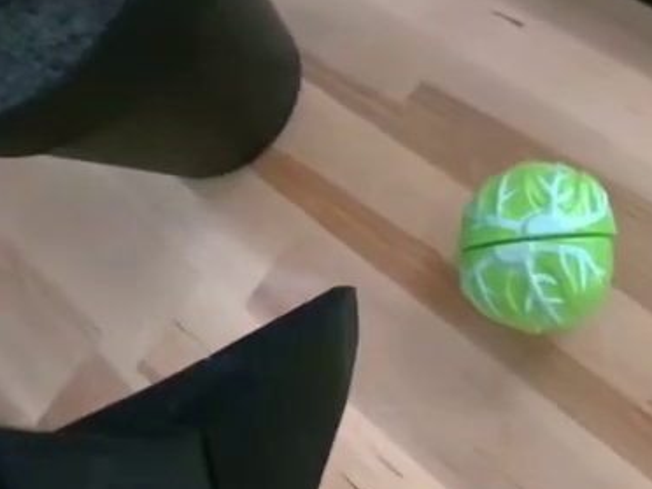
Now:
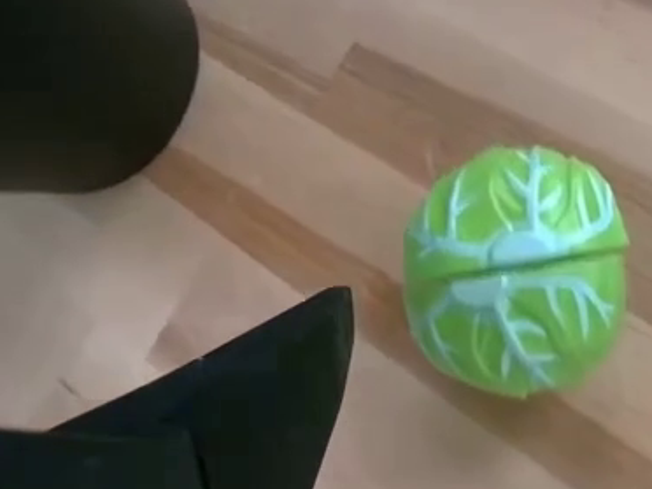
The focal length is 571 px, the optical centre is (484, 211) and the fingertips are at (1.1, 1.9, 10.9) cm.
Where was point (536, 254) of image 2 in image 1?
[554, 230]
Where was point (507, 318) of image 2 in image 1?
[532, 271]
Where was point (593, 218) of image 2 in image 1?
[593, 210]
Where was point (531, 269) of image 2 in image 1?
[550, 239]
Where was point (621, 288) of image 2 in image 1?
[610, 261]
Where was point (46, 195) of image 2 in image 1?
[171, 177]
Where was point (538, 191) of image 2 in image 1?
[557, 190]
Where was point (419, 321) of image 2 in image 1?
[468, 274]
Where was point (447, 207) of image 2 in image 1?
[496, 196]
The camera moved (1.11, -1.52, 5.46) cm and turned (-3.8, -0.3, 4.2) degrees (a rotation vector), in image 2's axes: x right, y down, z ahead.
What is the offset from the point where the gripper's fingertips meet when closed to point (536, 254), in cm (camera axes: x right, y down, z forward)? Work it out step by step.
Match in image 1: (554, 230)
Lens distortion: small
Without the rotation = (554, 230) rotated by (3.8, 0.3, -4.2) degrees = (557, 187)
Disparity in y = 187 − 254 = -67 px
Pixels from centre = 187 − 211 = -24 px
Depth = (focal length × move down − pixels from centre × move ahead) / disparity = (571 × (-1.52) − (-24) × 5.46) / (-67) = (-867.92 − (-131.04)) / (-67) = -736.88 / (-67) = 11.0 cm
Right of the camera = (x − centre x) × depth / focal length = (536 − 484) × 11.0 / 571 = 1.0 cm
Down from the camera = (y − centre y) × depth / focal length = (254 − 211) × 11.0 / 571 = 0.8 cm
From the fingertips = (right, down, depth) − fingertips = (1.0, 0.8, 11.0) − (1.1, 1.9, 10.9) = (-0.1, -1.1, 0.1) cm
Between the fingers? yes
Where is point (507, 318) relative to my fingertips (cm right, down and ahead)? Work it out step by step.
Match in image 1: (532, 271)
Lens distortion: small
Without the rotation = (532, 271) rotated by (3.8, 0.3, -4.2) degrees = (538, 229)
Disparity in y = 229 − 318 = -89 px
Pixels from centre = 229 − 211 = 18 px
Depth = (focal length × move down − pixels from centre × move ahead) / disparity = (571 × (-1.52) − 18 × 5.46) / (-89) = (-867.92 − 98.28) / (-89) = -966.2 / (-89) = 10.9 cm
Right of the camera = (x − centre x) × depth / focal length = (507 − 484) × 10.9 / 571 = 0.4 cm
Down from the camera = (y − centre y) × depth / focal length = (318 − 211) × 10.9 / 571 = 2.0 cm
From the fingertips = (right, down, depth) − fingertips = (0.4, 2.0, 10.9) − (1.1, 1.9, 10.9) = (-0.7, 0.1, 0.0) cm
Between the fingers? yes
